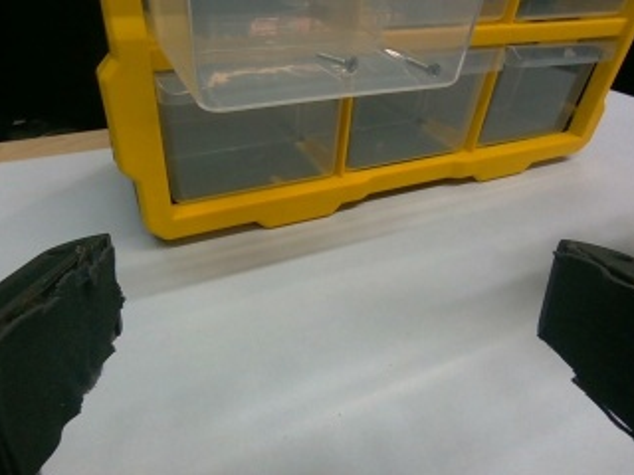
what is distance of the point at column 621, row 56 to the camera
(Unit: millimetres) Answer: ~360 millimetres
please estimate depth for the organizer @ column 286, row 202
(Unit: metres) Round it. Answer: ~0.29 metres
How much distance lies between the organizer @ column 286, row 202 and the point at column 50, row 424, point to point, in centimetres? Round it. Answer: ~23 centimetres
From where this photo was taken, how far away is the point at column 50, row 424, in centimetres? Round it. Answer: ~7 centimetres
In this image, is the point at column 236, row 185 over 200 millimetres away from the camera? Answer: yes
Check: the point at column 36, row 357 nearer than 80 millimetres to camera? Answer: yes
